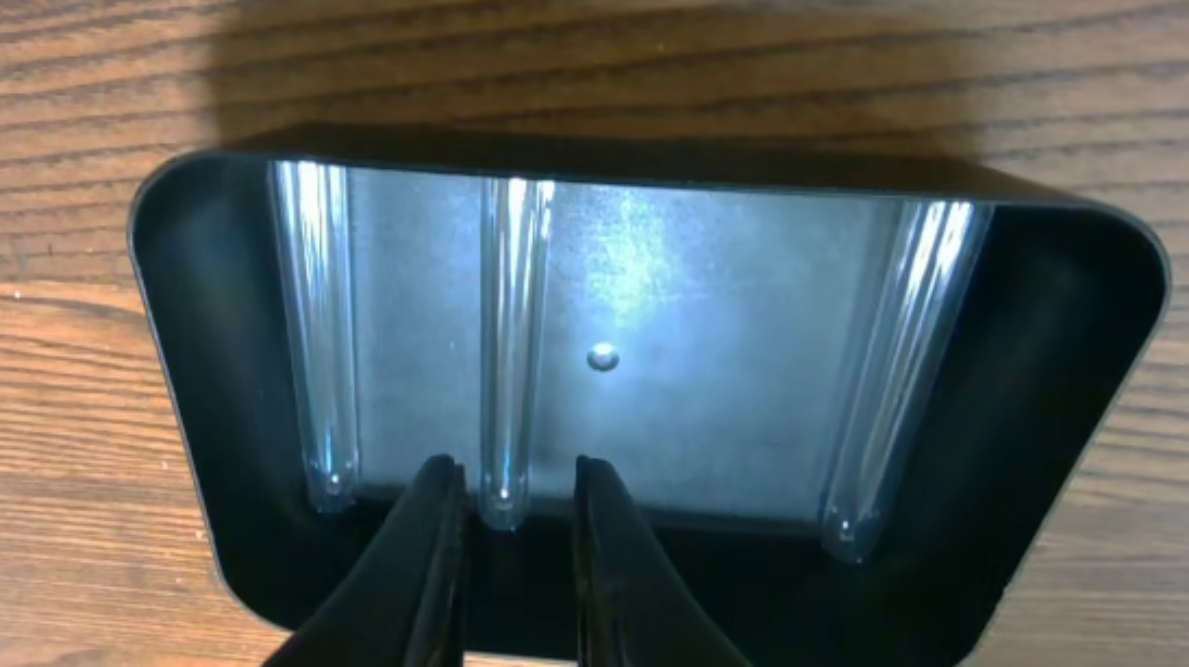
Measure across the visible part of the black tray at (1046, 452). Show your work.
Actual size ≈ 18.5 cm
Edge pixels: (174, 398), (1114, 398)
Size in the image = 1114 - 174 = 940 px
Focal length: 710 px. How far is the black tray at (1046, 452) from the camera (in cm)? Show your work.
Depth = focal length · actual size / size in the image = 710 · 18.5 / 940 = 14.0 cm
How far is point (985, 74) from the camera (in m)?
0.148
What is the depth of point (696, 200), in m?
0.163
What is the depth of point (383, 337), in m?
0.187
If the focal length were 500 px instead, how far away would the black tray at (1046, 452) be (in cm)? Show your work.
Depth = focal length · actual size / size in the image = 500 · 18.5 / 940 = 9.8 cm
